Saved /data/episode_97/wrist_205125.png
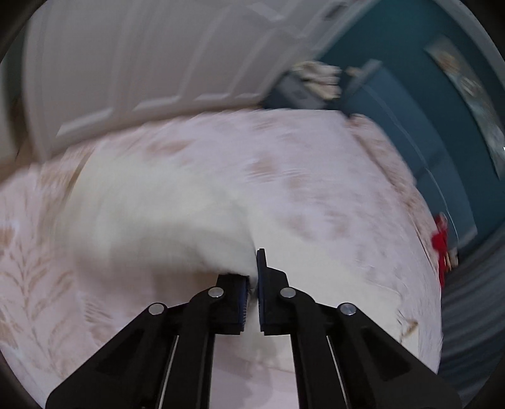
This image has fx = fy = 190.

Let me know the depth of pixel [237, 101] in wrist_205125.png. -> 131.1 cm
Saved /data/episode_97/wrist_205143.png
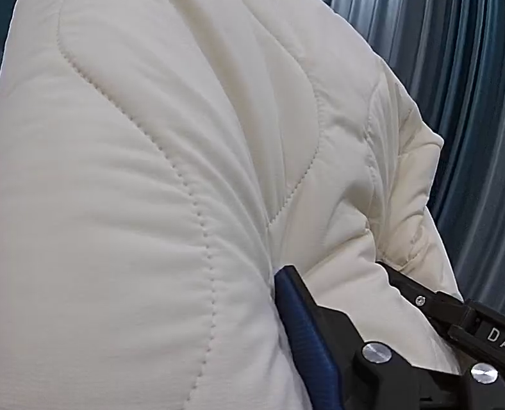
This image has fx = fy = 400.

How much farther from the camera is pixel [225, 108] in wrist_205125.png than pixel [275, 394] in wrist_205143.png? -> 120.9 cm
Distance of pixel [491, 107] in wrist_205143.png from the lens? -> 139.6 cm
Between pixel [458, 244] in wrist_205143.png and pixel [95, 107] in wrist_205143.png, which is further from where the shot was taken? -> pixel [458, 244] in wrist_205143.png
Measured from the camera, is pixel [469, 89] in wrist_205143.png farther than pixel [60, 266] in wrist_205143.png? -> yes
